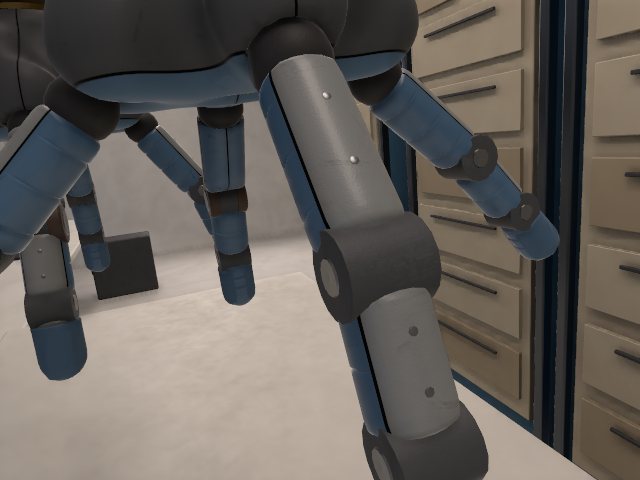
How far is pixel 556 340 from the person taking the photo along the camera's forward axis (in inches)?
59.94

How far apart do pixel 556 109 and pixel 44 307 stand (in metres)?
1.626

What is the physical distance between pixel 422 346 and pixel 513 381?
1.963m

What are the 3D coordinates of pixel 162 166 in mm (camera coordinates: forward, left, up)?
(325, 114, 53)

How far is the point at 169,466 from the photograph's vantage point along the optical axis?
20.61 inches

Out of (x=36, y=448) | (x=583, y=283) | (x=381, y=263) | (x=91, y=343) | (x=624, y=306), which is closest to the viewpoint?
(x=381, y=263)

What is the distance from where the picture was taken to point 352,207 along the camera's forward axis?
9.5 cm

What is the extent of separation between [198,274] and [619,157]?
4.233 metres

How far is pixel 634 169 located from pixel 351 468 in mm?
1140

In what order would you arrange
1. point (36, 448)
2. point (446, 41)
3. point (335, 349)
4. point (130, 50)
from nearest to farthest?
point (130, 50), point (36, 448), point (335, 349), point (446, 41)

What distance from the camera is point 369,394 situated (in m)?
0.093

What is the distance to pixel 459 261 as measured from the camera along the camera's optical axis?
2034mm

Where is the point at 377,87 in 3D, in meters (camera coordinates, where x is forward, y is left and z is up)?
(0.185, -0.024, 0.063)

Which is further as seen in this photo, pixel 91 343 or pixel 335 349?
pixel 91 343

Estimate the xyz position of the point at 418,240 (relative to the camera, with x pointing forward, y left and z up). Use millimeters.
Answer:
(94, -21, 0)

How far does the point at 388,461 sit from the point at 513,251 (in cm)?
175.9

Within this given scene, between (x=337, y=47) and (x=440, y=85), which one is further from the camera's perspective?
(x=440, y=85)

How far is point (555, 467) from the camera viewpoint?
1.536 feet

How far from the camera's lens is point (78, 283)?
4.926m

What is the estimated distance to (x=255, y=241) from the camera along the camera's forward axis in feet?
20.372

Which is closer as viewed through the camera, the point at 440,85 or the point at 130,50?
the point at 130,50

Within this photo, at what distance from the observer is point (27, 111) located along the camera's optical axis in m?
0.242

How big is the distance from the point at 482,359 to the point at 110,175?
5038mm
